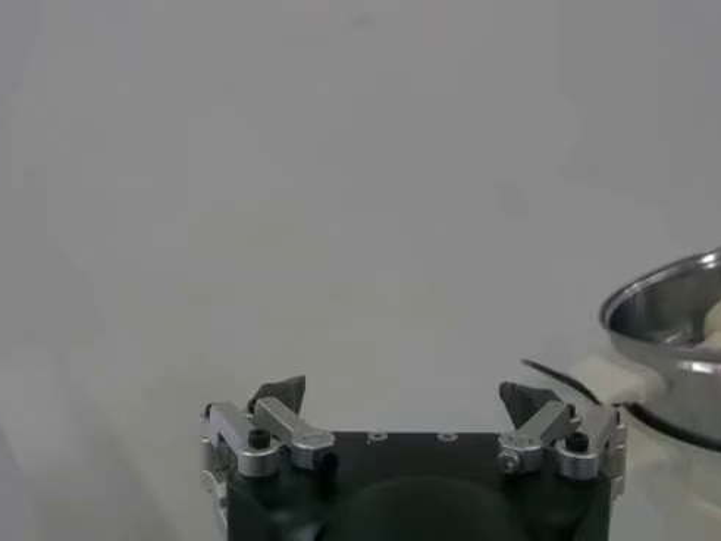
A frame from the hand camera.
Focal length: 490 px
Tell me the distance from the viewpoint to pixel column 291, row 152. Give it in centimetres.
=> about 68.4 centimetres
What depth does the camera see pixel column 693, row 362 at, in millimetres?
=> about 305 millimetres
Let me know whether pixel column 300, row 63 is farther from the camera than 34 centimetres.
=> yep
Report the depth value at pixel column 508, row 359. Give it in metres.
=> about 0.682 metres
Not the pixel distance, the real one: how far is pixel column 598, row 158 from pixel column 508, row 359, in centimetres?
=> about 30.3 centimetres
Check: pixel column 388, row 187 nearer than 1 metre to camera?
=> yep
